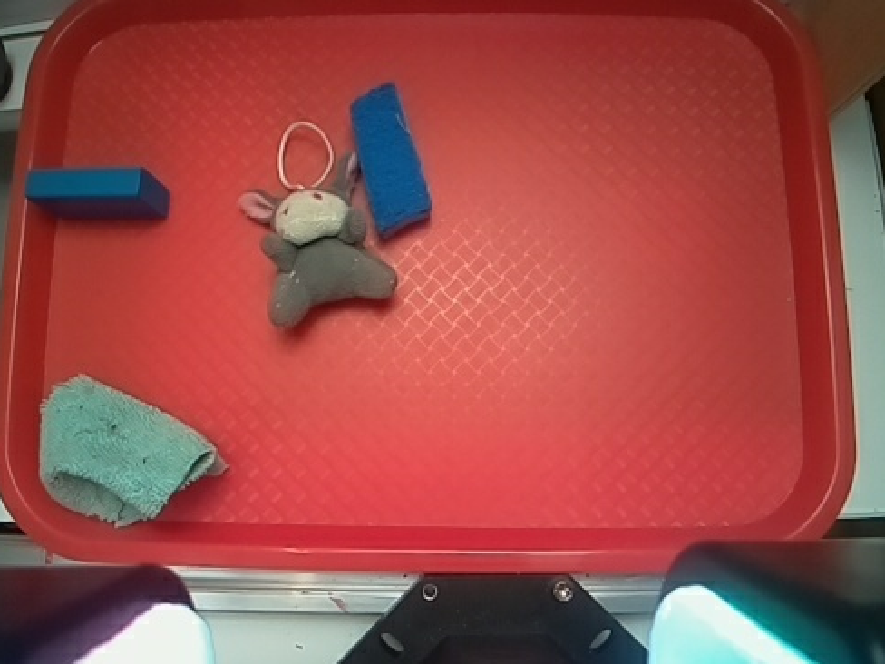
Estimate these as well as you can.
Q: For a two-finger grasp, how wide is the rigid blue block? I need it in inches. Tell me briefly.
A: Roughly 1 in.
